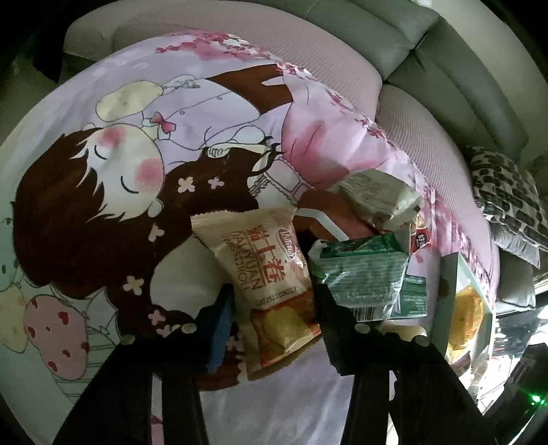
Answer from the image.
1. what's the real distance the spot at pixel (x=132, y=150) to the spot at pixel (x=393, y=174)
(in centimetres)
28.9 cm
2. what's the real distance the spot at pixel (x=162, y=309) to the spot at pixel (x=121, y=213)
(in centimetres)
6.9 cm
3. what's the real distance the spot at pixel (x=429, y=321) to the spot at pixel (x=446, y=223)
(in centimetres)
17.8 cm
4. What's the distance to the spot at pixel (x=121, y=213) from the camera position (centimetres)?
11.4 cm
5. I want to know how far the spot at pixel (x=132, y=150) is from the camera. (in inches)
4.9 in
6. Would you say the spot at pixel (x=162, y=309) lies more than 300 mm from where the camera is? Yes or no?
No
